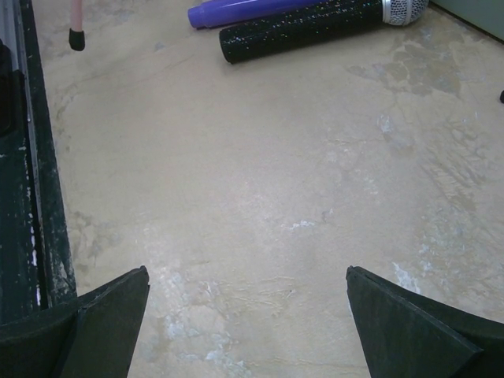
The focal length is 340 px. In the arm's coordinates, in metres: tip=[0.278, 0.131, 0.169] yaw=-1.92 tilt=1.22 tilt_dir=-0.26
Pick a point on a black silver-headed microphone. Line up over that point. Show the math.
Black silver-headed microphone: pixel (335, 19)
Going straight down, the gripper lands at: (292, 321)
Error right in the image ≈ 0.074 m
Error up in the image ≈ 0.309 m
Image right, in the arm's axes = (cos(yaw), sin(yaw)) = (cos(-1.92), sin(-1.92)) = (-0.342, -0.940)
Image up, in the arm's axes = (-sin(yaw), cos(yaw)) = (0.940, -0.342)
Move = error right * image right + error up * image up = 0.074 * (-0.342, -0.940) + 0.309 * (0.940, -0.342) = (0.265, -0.175) m
New position = tip + move = (0.278, 0.131) + (0.265, -0.175) = (0.543, -0.044) m
Distance to move = sqrt(0.265^2 + (-0.175)^2) = 0.318 m
Lined up to begin with (within 0.02 m)? 0.318 >= 0.02, so no
